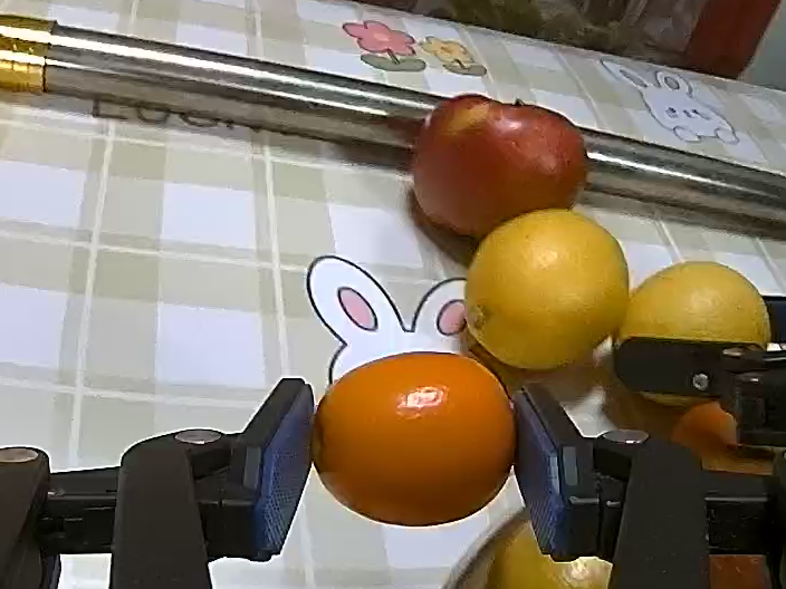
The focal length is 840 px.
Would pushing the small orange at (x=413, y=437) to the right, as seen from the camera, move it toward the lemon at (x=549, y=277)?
yes
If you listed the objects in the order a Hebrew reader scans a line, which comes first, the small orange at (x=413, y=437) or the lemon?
the lemon
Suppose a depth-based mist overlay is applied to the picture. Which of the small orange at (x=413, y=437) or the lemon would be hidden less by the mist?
the small orange
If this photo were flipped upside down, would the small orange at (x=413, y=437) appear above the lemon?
yes
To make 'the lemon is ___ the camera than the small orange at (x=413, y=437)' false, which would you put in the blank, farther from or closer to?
closer to
